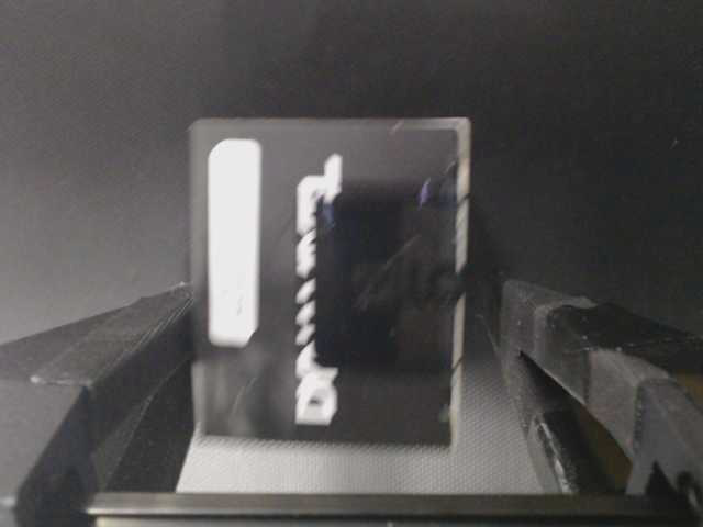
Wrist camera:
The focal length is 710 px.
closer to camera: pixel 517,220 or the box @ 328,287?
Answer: box @ 328,287
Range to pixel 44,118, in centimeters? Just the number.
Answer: 17.8
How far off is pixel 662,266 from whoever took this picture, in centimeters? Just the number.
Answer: 17.4
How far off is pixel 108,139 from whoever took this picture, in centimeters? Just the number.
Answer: 17.8
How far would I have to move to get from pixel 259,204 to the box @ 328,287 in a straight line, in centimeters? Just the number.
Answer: 1.8
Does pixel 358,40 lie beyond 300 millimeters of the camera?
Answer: no
